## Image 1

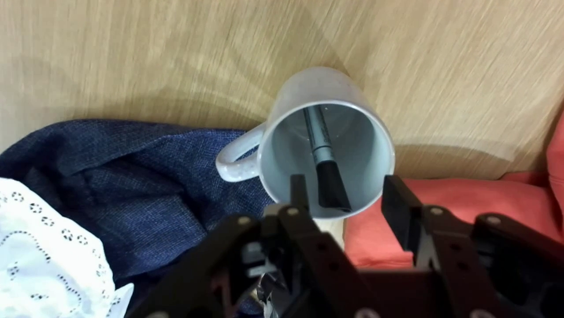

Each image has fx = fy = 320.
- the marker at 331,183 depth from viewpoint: 249 mm
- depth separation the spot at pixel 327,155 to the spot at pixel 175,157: 77 mm
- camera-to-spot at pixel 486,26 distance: 286 mm
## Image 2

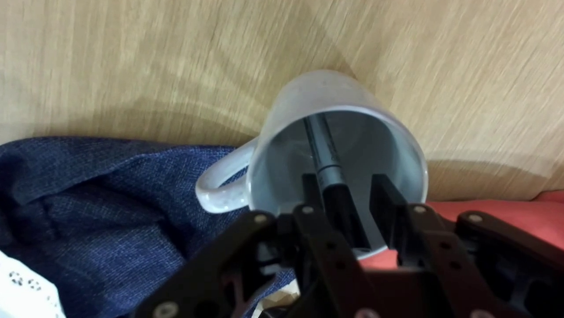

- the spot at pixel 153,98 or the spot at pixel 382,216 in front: the spot at pixel 382,216
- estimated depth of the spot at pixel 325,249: 95 mm
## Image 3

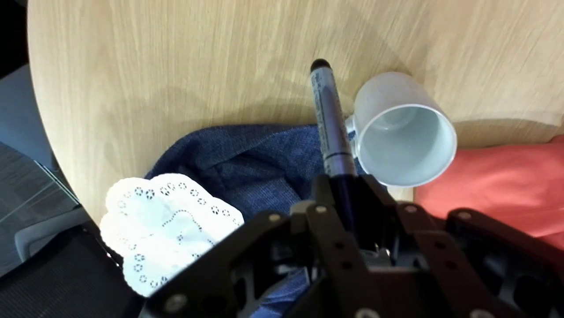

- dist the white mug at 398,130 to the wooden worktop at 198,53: 268 mm
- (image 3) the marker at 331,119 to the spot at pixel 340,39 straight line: 222 mm
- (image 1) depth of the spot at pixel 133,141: 300 mm
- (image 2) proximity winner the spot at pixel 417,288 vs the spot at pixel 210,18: the spot at pixel 417,288
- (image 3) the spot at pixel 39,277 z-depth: 841 mm
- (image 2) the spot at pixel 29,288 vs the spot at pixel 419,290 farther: the spot at pixel 29,288
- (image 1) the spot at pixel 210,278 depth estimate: 90 mm
